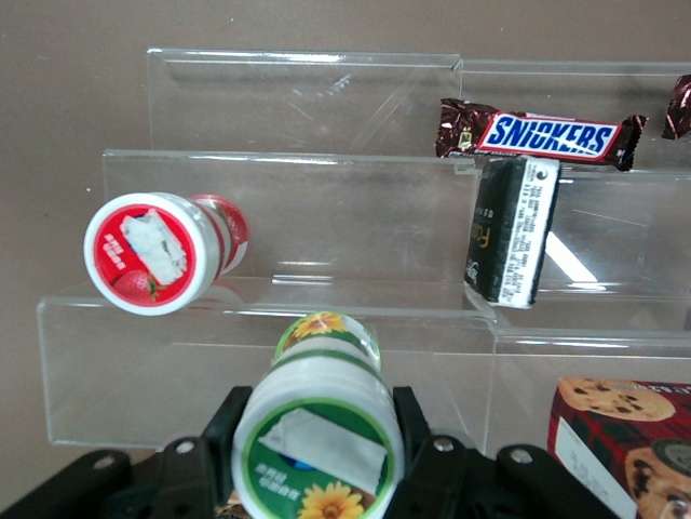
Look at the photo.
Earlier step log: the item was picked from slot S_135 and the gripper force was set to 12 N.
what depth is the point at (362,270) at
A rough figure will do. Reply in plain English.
The point at (362,270) appears at a camera distance of 35 centimeters.

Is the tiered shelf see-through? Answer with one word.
Yes

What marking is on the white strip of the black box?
A barcode with printed text

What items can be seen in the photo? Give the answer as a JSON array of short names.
["white container with red strawberry lid label", "white container with green flower lid label", "Snickers bar", "partly visible brown wrapper", "black box with barcode label", "cookie box", "clear plastic tiered shelf", "black gripper"]

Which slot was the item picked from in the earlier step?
The item was picked from slot S_135.

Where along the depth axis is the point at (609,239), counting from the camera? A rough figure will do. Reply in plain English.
The point at (609,239) appears at a camera distance of 34 centimeters.

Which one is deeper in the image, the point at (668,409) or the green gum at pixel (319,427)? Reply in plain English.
Of the green gum at pixel (319,427) and the point at (668,409), the one sitting further away is the point at (668,409).

